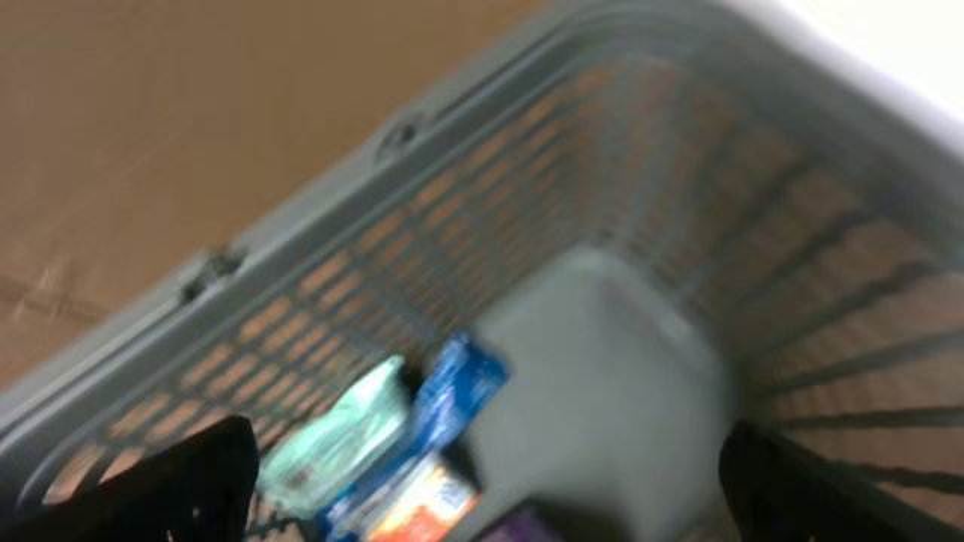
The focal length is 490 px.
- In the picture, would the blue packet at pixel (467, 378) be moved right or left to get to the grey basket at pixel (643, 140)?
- Right
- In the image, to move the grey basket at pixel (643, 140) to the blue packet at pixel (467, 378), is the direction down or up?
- Down
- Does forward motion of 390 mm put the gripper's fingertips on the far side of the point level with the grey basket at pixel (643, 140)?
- Yes
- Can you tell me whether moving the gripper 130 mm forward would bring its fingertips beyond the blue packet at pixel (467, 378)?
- No
